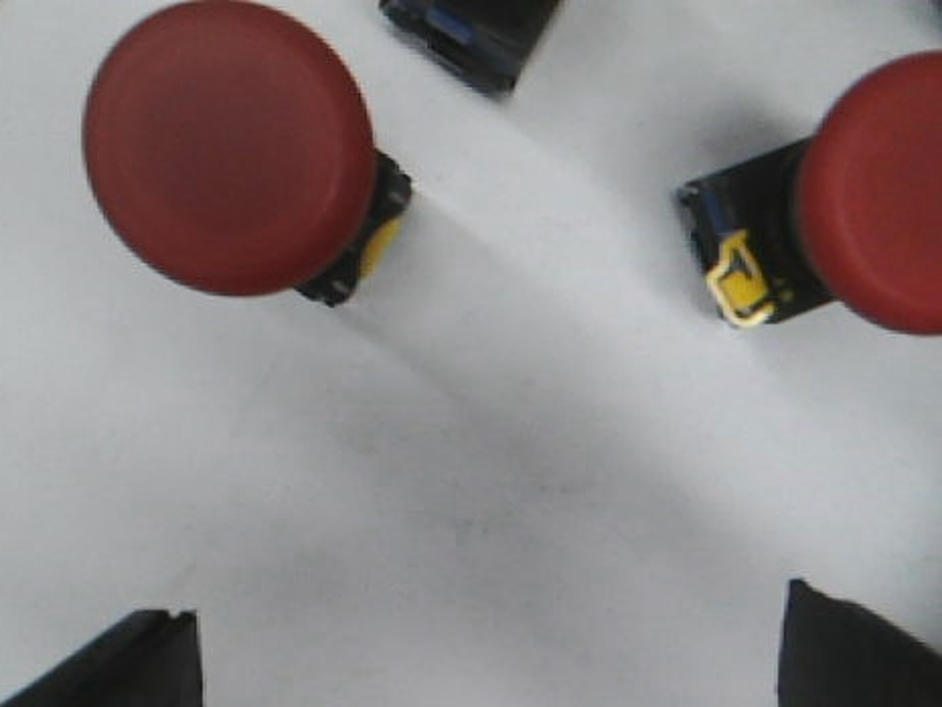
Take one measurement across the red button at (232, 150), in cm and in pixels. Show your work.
Actual size ≈ 3.8 cm
Opposite edges: (122, 40), (336, 254)
Size in pixels = √((336 - 122)² + (254 - 40)²) = 303 px
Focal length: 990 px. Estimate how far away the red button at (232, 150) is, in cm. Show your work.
Distance from the camera = focal length × actual size / size in pixels = 990 × 3.8 / 303 = 12.4 cm
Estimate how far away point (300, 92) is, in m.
0.131
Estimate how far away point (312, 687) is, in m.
0.221
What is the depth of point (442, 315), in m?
0.210
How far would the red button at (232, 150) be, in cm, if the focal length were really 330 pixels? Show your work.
Distance from the camera = focal length × actual size / size in pixels = 330 × 3.8 / 303 = 4.1 cm
